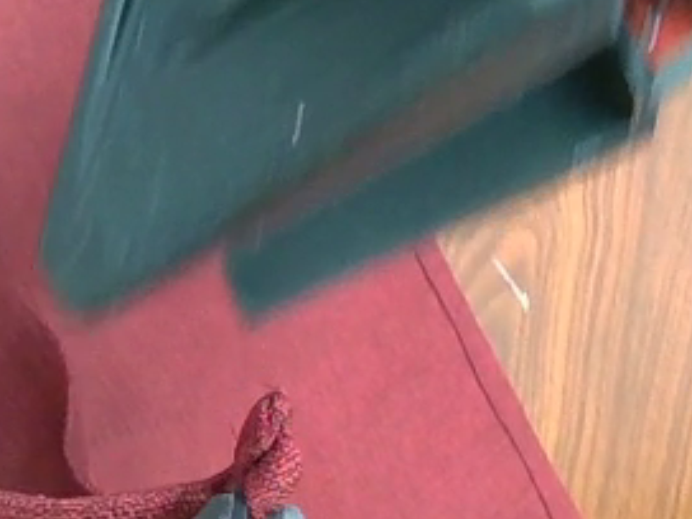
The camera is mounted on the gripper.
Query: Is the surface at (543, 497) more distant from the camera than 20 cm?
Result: yes
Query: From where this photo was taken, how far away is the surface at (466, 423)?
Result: 37.2 cm
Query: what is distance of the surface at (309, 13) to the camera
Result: 12.2 cm
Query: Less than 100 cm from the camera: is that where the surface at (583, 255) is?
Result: yes
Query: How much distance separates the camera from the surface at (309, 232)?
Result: 19.6 cm
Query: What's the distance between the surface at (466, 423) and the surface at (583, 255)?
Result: 12.0 cm
